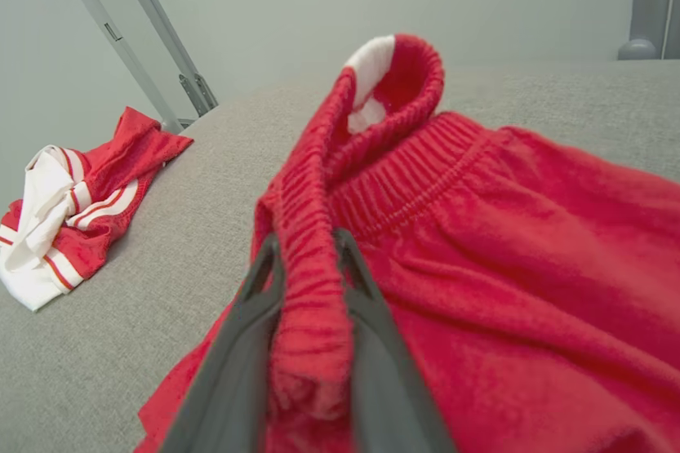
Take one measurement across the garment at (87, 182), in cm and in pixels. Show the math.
Physical size: about 20.0 cm
Edge pixels: (9, 291), (138, 113)
Apparent size = sqrt((138 - 9)^2 + (291 - 113)^2) = 220 px
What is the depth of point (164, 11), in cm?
101.7
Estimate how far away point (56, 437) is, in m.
0.209
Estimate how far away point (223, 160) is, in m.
0.357
